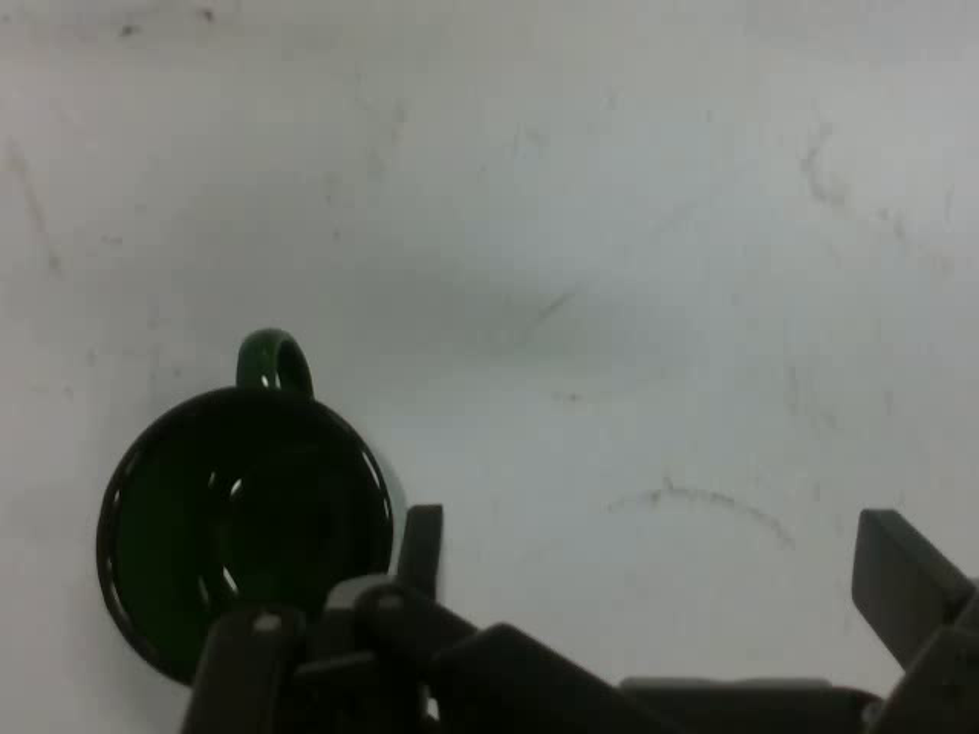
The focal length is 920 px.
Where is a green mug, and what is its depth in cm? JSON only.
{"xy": [250, 497], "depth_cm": 35.0}
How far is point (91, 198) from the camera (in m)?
0.392
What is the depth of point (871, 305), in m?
0.364
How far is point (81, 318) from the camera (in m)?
0.385
